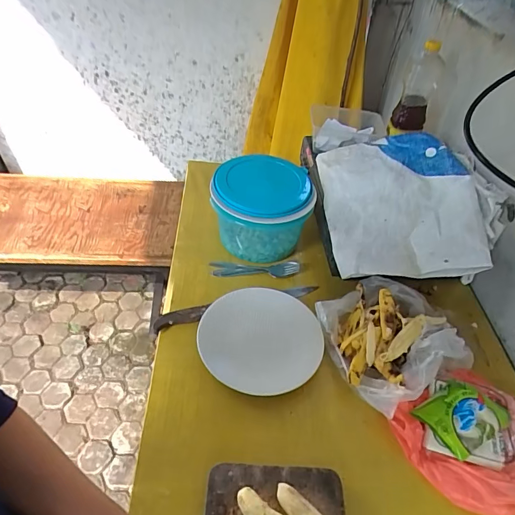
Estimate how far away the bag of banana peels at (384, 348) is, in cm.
64.2
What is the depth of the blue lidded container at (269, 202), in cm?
80.5
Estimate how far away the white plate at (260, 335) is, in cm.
65.0
